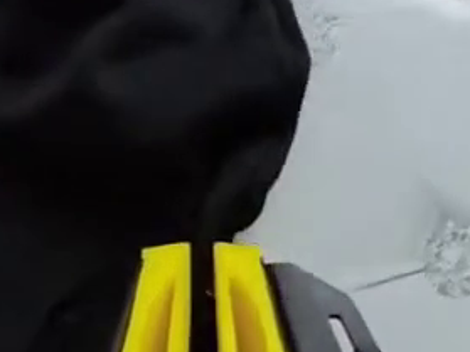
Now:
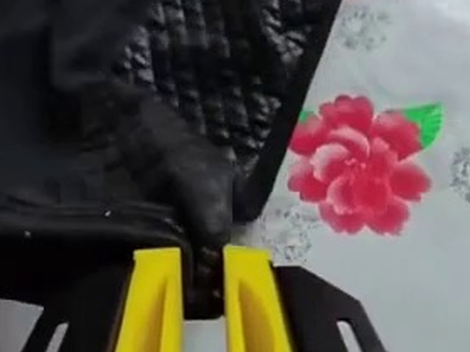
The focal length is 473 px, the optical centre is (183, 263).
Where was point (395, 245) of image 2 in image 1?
out of view
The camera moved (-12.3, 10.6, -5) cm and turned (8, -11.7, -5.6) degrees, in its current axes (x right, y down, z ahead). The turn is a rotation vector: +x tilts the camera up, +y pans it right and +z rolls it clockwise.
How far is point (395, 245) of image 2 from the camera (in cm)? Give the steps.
Same point in image 1: out of view, so can't triangulate
Depth by eye ≈ 23.2 cm
